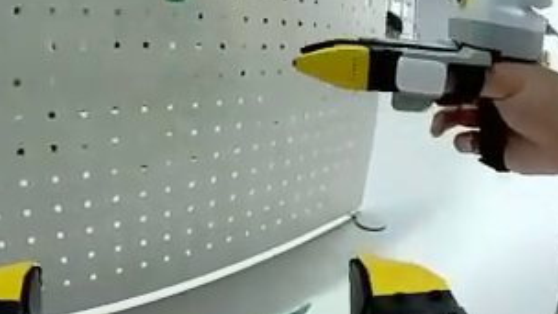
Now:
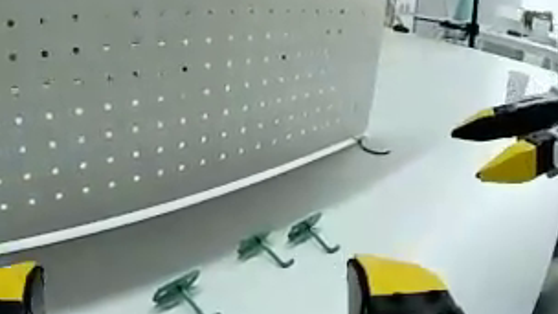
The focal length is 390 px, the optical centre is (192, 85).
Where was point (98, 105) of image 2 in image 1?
[78, 201]
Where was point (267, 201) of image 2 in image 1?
[253, 291]
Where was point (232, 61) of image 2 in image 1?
[219, 152]
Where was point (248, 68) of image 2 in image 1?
[236, 158]
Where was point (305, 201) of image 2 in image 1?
[294, 289]
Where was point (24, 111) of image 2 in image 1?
[3, 206]
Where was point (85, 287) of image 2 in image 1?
out of view
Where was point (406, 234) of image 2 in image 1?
out of view
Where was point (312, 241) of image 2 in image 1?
out of view
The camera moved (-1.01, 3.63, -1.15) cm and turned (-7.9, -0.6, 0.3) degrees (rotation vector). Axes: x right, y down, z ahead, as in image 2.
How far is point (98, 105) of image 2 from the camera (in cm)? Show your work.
In image 1: (78, 201)
Lens distortion: too large to triangulate
Depth ≈ 32.4 cm
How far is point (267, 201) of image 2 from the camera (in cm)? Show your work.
In image 1: (253, 291)
Lens distortion: too large to triangulate
Depth ≈ 42.2 cm
